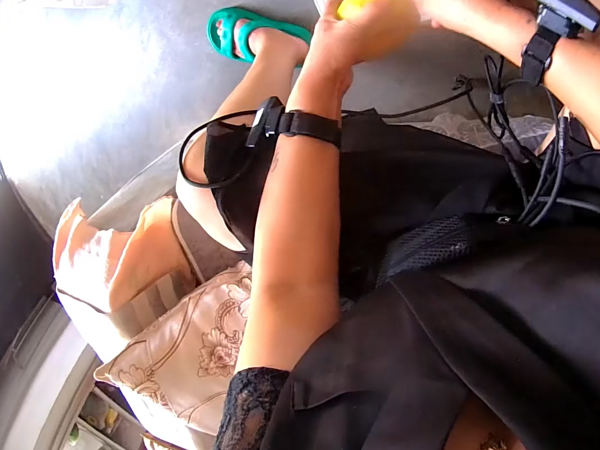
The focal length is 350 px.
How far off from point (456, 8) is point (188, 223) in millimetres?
484

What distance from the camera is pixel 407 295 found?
21.6 centimetres

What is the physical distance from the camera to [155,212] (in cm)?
52.0

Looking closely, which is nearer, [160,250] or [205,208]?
[205,208]

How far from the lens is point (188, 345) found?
1.631ft

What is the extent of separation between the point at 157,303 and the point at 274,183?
346 millimetres

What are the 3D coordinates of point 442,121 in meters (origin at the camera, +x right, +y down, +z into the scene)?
(0.221, -0.164, 0.494)

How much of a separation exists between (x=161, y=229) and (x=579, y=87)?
1.890 feet

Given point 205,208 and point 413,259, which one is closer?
point 413,259

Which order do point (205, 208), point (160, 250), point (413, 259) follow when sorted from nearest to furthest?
point (413, 259), point (205, 208), point (160, 250)

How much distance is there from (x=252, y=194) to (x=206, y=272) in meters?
0.273

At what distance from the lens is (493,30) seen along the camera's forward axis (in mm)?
231

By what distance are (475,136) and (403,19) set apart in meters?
0.213

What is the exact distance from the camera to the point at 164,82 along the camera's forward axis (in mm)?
916

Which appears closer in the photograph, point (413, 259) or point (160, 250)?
point (413, 259)

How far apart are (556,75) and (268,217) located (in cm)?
29.8

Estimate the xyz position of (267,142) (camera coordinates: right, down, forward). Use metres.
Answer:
(-0.037, -0.088, 0.369)

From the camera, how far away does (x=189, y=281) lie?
62.9cm

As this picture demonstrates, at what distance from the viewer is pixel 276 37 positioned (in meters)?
0.638

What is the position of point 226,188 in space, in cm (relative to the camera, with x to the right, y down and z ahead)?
(-8.3, -3.9, 37.8)

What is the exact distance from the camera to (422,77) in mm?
692

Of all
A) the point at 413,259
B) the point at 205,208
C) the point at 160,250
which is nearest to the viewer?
the point at 413,259

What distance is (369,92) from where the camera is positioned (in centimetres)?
76.7
